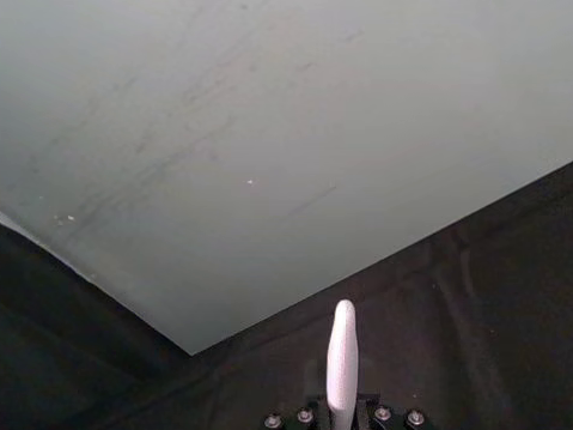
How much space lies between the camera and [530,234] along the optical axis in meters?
0.355

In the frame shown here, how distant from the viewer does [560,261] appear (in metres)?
0.323

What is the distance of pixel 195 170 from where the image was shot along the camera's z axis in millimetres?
791

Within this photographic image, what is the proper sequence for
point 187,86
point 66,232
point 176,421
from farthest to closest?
point 66,232 > point 187,86 > point 176,421

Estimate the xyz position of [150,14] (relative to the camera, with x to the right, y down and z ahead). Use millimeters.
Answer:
(-189, -278, 650)

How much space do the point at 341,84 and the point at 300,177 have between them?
6.79 inches

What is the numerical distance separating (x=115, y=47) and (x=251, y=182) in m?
0.290

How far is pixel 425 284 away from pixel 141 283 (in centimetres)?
70.2

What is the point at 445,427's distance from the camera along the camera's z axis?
0.306 meters

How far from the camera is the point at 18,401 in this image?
88.1 cm

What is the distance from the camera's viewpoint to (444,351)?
343 mm

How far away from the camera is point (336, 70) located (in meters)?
0.667

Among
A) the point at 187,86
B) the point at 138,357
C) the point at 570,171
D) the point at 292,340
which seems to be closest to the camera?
the point at 570,171

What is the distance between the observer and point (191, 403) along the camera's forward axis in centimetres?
51.3

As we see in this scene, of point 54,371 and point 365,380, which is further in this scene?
point 54,371

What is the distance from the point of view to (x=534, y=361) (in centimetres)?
29.2

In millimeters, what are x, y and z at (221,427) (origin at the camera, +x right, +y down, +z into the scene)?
(-61, 200, 453)

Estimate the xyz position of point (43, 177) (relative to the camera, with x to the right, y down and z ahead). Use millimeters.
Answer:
(-424, -66, 835)

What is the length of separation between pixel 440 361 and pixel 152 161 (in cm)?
59.4

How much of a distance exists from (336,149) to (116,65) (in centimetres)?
35.4

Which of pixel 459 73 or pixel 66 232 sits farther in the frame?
pixel 66 232

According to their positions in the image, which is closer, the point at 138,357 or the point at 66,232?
the point at 66,232

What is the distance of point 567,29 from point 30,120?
2.667ft
